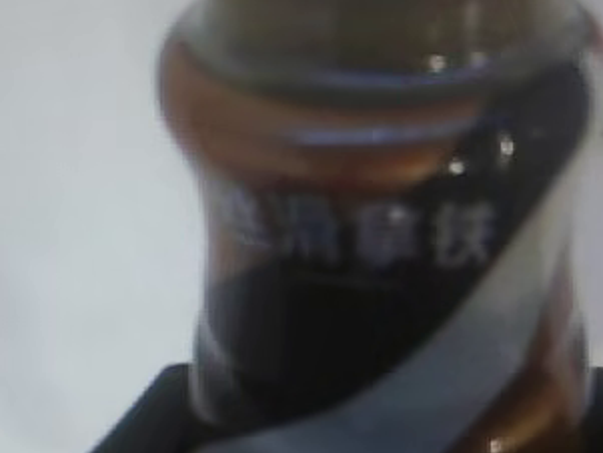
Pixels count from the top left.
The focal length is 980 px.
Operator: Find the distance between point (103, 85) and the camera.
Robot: It's about 204 millimetres away.
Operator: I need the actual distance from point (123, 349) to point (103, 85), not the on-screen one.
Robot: About 60 millimetres, straight-line.
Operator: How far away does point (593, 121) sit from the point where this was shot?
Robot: I'd estimate 202 millimetres.
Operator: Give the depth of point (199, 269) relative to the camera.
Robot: Its depth is about 217 millimetres.
